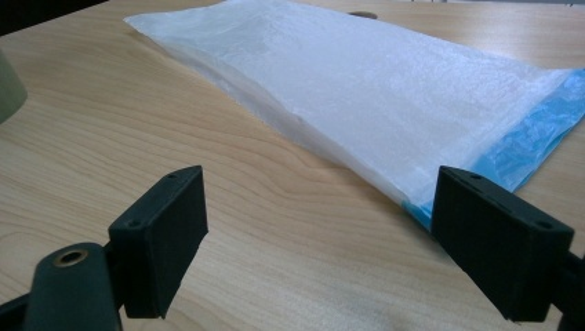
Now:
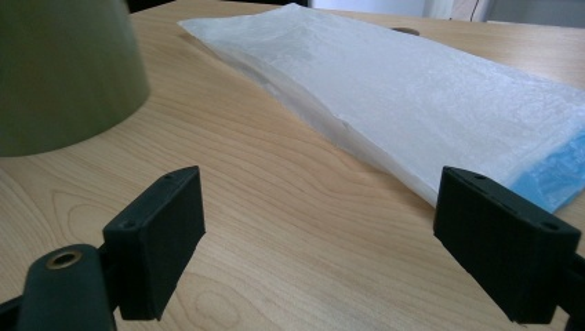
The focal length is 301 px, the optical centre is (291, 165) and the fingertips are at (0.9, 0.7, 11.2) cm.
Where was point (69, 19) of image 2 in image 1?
out of view
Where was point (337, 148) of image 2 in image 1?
[294, 144]
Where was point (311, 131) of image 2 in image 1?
[266, 128]
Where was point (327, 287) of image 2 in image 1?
[283, 299]
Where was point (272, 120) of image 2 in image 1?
[225, 120]
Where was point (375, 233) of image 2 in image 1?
[334, 235]
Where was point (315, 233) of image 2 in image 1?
[271, 241]
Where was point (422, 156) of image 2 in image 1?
[381, 146]
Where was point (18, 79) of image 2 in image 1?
out of view
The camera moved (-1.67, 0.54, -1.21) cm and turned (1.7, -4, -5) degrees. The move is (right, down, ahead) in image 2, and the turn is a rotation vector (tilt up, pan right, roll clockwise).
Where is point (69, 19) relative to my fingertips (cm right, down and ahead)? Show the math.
In image 1: out of view, so can't triangulate
Depth ≈ 21.9 cm
Right of the camera ≈ -16.3 cm
Down from the camera ≈ -10.7 cm
From the fingertips = (right, down, depth) − fingertips = (-16.3, -10.7, 21.9) − (0.9, 0.7, 11.2) = (-17.2, -11.4, 10.7) cm
If I closed now, would that point be between the fingertips? no
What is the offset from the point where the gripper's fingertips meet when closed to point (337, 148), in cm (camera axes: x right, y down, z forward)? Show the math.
In image 1: (294, 144)
Lens distortion: small
Without the rotation = (294, 144) rotated by (-1.7, 4, 5) degrees = (316, 154)
Shift in x = 316 − 337 = -21 px
Pixels from centre = 316 − 291 = 25 px
Depth = (focal length × move right − pixels from centre × move ahead) / shift = (301 × (-1.67) − 25 × (-1.21)) / (-21) = (-502.67 − (-30.25)) / (-21) = -472.42 / (-21) = 22.5 cm
Right of the camera = (x − centre x) × depth / focal length = (337 − 291) × 22.5 / 301 = 3.4 cm
Down from the camera = (y − centre y) × depth / focal length = (148 − 165) × 22.5 / 301 = -1.3 cm
From the fingertips = (right, down, depth) − fingertips = (3.4, -1.3, 22.5) − (0.9, 0.7, 11.2) = (2.5, -2.0, 11.3) cm
If I closed now, would that point be between the fingertips? no
